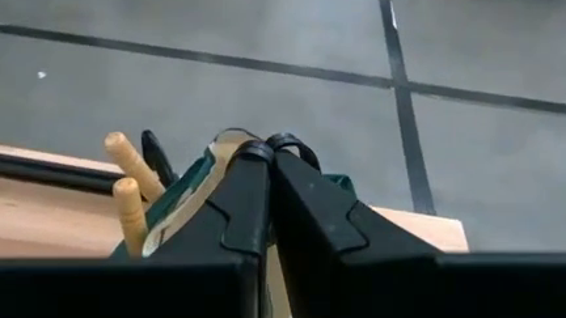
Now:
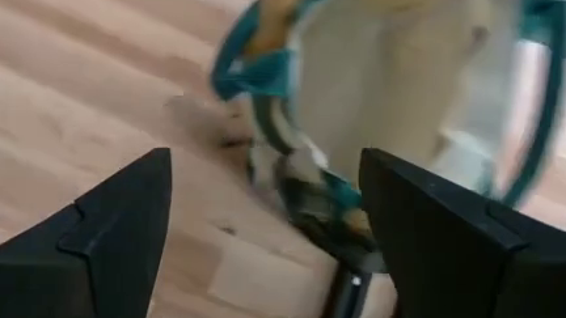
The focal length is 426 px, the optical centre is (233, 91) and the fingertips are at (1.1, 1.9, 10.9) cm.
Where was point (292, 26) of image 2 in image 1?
[140, 245]
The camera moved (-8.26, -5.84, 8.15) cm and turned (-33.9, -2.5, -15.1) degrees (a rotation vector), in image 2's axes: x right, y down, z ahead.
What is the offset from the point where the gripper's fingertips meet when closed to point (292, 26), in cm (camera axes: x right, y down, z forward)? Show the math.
Same point in image 1: (140, 245)
Lens distortion: small
With the camera's turn undone = (140, 245) rotated by (33.9, 2.5, 15.1) degrees = (158, -39)
Disparity in x = 158 - 292 = -134 px
Pixels from centre = 158 - 233 = -75 px
Depth = (focal length × move right - pixels from centre × move ahead) / disparity = (426 × (-8.26) - (-75) × 8.15) / (-134) = (-3518.76 - (-611.25)) / (-134) = -2907.51 / (-134) = 21.7 cm
Right of the camera = (x - centre x) × depth / focal length = (292 - 233) × 21.7 / 426 = 3.0 cm
Down from the camera = (y - centre y) × depth / focal length = (26 - 91) × 21.7 / 426 = -3.3 cm
From the fingertips = (right, down, depth) - fingertips = (3.0, -3.3, 21.7) - (1.1, 1.9, 10.9) = (1.9, -5.2, 10.8) cm
Between the fingers? no
